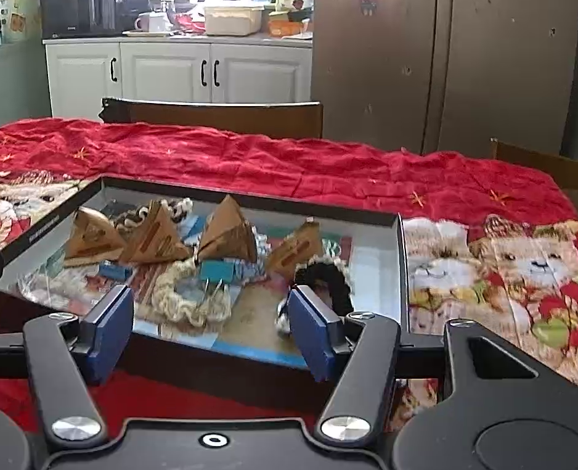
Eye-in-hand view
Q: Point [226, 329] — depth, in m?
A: 0.33 m.
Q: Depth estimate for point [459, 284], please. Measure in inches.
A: 16 in.
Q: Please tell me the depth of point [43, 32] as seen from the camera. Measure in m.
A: 1.94 m.
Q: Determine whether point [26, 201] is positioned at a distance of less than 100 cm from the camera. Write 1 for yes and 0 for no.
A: 1
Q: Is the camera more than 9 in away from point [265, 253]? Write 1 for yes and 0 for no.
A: 1
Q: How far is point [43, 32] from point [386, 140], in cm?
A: 178 cm.
